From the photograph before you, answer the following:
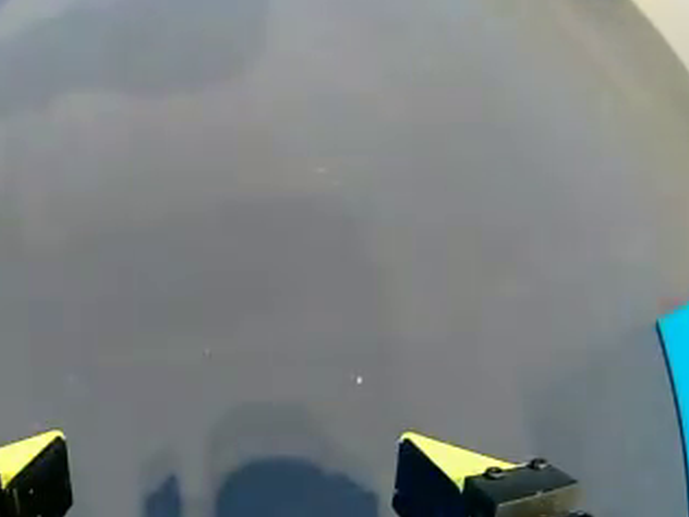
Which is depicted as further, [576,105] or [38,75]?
[576,105]

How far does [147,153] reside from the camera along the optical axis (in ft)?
0.953

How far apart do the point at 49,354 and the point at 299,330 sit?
153 mm

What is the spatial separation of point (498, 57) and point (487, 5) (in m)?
0.086

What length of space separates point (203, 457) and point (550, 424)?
0.211m

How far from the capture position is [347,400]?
0.247 metres

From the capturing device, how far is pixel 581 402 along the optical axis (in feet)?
0.876

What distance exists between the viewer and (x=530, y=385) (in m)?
0.267

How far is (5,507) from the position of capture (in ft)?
0.200

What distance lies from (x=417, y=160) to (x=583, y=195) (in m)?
0.143

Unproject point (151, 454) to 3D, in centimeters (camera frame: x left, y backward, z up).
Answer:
(10.1, -21.8, -10.8)

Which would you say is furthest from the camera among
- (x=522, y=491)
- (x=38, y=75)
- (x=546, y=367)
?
(x=38, y=75)

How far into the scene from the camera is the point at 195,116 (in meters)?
0.307

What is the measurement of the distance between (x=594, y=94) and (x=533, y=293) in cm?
23.8

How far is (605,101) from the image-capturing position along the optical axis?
0.385 metres

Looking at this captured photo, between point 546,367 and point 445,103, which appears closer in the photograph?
point 546,367

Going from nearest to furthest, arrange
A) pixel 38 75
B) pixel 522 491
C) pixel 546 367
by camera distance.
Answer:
1. pixel 522 491
2. pixel 546 367
3. pixel 38 75

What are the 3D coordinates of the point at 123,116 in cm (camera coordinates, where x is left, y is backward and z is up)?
(15.9, -30.1, 10.8)

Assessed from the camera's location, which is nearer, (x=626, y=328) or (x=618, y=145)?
(x=626, y=328)

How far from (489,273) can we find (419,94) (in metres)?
0.149

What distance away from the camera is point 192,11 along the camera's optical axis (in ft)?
1.166

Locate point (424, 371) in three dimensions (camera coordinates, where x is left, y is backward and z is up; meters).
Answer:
(-0.048, -0.260, -0.065)

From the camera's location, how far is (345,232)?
0.287 m
